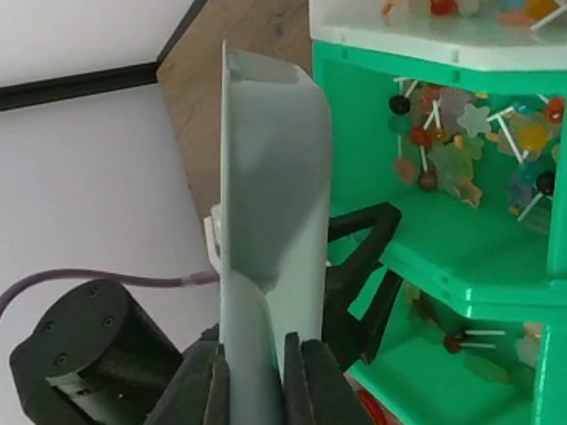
Query: Is pixel (280, 225) farther from the camera than pixel (309, 58), or is it the other way around? Reply in plain English.
Result: My answer is pixel (309, 58).
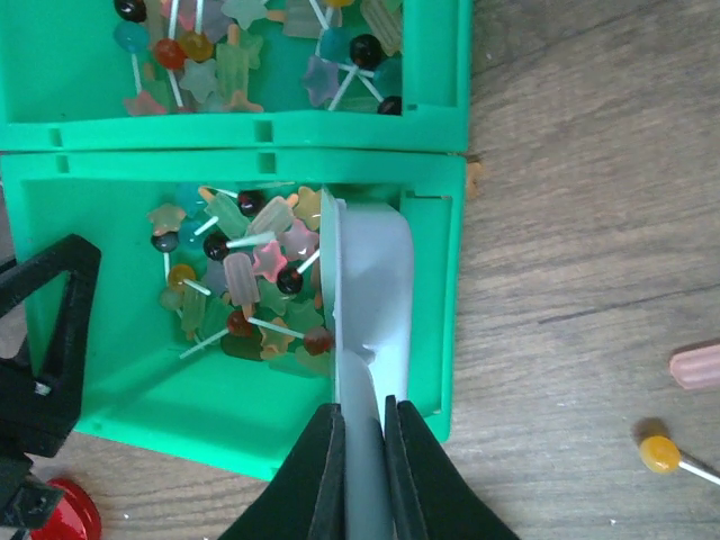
Query: Is pixel (592, 217) farther from the camera than pixel (225, 134), or is it the other way around? Reply in plain English.
Result: My answer is pixel (592, 217).
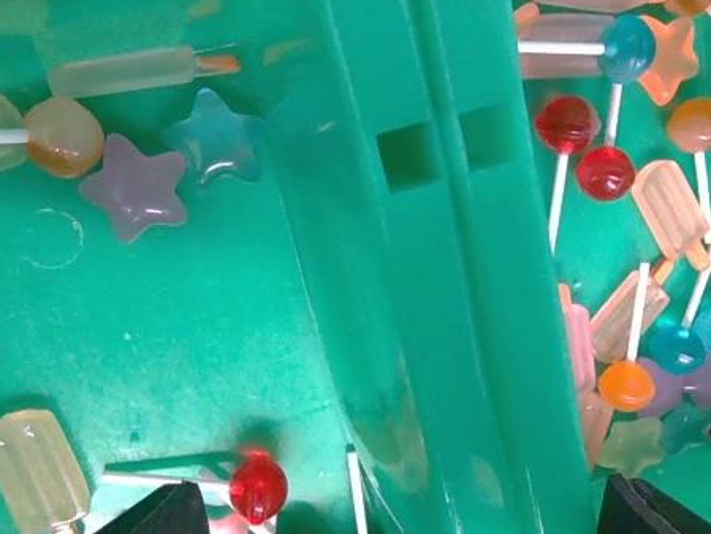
Query: Is pixel (399, 59) farther from the camera than pixel (81, 339), or is it the other way around? Reply in plain English.
Result: My answer is pixel (81, 339).
